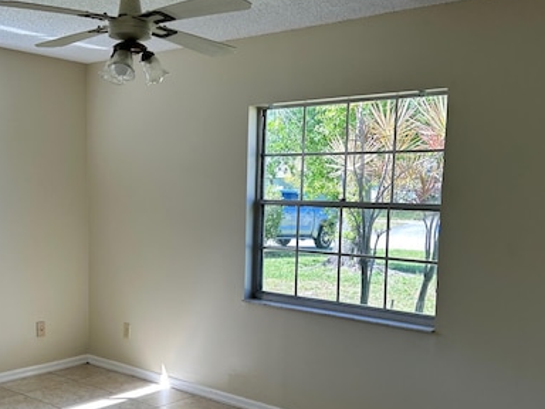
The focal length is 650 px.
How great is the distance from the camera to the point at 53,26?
396 centimetres

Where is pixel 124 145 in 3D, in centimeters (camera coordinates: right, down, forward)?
(-115, -45, 501)

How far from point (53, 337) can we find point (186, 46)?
305cm

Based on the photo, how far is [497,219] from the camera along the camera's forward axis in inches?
133

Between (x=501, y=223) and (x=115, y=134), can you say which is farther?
(x=115, y=134)

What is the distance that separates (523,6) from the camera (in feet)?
10.9

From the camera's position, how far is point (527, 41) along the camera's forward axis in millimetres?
3316

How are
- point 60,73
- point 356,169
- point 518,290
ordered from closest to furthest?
point 518,290 < point 356,169 < point 60,73

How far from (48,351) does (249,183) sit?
7.35 feet

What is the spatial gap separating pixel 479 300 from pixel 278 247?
4.45 feet

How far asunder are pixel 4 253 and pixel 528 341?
3.59m

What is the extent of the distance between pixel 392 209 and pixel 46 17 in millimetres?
2284

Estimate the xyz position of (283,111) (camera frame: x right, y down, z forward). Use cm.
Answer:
(6, -59, 427)

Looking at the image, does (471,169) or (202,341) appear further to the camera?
(202,341)

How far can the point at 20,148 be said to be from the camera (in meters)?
4.80

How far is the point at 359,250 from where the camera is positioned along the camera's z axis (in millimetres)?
3934

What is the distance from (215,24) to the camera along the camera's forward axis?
3927 mm

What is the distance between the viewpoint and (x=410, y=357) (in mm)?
3628

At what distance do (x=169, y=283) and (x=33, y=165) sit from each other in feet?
4.58

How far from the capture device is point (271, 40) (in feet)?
13.8

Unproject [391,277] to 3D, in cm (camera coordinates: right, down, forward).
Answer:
(68, 43, 382)

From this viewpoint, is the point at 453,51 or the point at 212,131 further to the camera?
the point at 212,131

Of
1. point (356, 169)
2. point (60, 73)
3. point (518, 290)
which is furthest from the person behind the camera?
point (60, 73)
